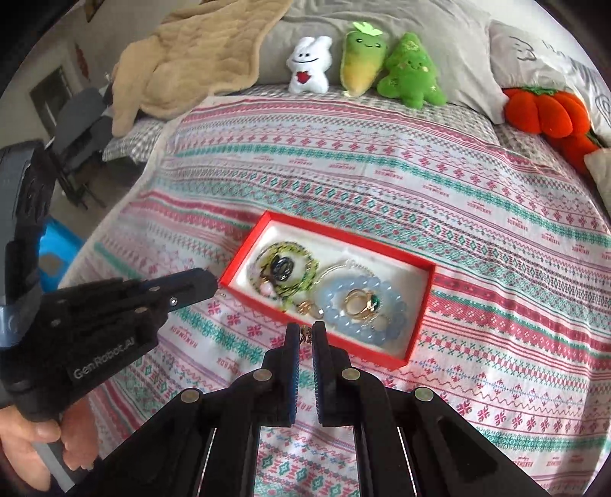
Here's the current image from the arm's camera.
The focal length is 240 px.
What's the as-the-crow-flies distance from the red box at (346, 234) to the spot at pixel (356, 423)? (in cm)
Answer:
17 cm
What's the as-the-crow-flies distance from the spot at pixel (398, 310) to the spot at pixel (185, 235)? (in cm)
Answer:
29 cm
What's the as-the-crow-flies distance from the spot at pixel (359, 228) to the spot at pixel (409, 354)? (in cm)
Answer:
16 cm
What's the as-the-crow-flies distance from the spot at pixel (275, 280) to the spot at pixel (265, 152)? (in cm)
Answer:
27 cm
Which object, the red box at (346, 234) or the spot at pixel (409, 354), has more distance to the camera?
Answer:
the red box at (346, 234)
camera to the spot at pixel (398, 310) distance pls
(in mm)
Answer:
185 mm
